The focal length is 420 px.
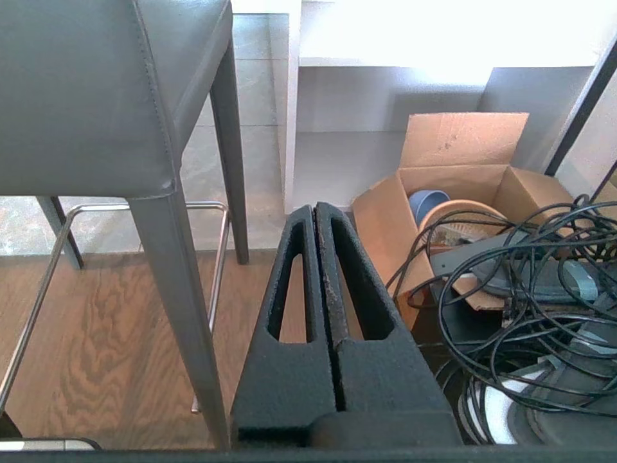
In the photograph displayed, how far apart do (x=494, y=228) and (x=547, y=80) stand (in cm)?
33.2

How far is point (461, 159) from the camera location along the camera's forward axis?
0.862m

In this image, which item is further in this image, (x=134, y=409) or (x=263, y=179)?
(x=263, y=179)

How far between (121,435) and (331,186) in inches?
25.53

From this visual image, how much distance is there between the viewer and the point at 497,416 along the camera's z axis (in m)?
0.458

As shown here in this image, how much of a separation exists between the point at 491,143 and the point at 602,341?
0.476 meters

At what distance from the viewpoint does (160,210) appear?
314 millimetres

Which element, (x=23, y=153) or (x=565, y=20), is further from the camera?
(x=565, y=20)

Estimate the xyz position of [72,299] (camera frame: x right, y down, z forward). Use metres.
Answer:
(-0.500, 0.145, 0.843)

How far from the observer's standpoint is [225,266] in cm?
93.5

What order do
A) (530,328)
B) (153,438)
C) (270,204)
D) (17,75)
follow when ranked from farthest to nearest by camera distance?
(270,204) → (153,438) → (530,328) → (17,75)

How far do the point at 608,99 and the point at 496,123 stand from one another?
18.4 centimetres

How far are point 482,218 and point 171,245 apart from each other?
674mm

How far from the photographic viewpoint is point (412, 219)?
2.474 feet

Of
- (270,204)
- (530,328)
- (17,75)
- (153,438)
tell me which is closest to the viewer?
(17,75)

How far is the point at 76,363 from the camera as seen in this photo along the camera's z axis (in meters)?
0.746

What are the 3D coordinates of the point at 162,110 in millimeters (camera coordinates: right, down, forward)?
(-99, -81, 272)

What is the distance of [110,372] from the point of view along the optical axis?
0.739 m

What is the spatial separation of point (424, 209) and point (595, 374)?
44.8 centimetres

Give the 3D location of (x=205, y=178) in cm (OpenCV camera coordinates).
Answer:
(-29.2, -15.1, 116.0)

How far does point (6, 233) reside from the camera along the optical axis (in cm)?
96.4

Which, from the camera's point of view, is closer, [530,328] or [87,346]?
[530,328]

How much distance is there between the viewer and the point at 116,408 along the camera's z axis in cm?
69.5
